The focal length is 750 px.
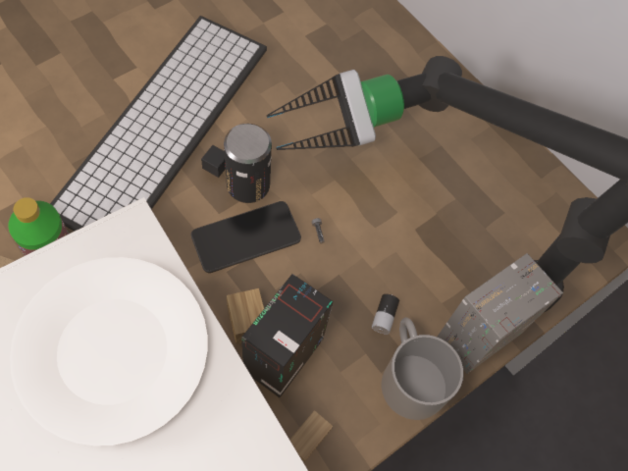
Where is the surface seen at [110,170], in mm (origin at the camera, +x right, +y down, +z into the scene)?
(-306, -98, 1113)

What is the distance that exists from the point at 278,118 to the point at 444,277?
14.29 inches

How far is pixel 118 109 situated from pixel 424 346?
603 mm

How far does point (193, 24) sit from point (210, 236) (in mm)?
395

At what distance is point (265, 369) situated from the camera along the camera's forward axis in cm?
92.3

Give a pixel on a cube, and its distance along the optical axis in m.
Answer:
[214, 161], 1.114 m

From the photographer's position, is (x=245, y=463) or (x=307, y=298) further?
(x=307, y=298)

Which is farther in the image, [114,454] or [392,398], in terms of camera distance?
[392,398]

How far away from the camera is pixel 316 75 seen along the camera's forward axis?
4.049 feet

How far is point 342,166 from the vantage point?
3.810 feet

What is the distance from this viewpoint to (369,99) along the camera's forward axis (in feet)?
3.409

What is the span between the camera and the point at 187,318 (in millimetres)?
745

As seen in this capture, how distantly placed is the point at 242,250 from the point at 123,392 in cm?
39.2

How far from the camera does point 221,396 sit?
0.727 m

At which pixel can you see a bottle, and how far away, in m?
[35,225], 0.952 m

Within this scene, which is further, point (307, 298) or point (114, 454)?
point (307, 298)

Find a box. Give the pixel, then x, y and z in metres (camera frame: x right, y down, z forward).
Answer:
[498,311], at (0.221, 0.091, 0.905)

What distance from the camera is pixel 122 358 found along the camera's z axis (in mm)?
732

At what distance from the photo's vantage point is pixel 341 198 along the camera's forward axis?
3.728 feet

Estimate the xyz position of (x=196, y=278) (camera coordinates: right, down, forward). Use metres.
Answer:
(-0.168, 0.061, 1.063)
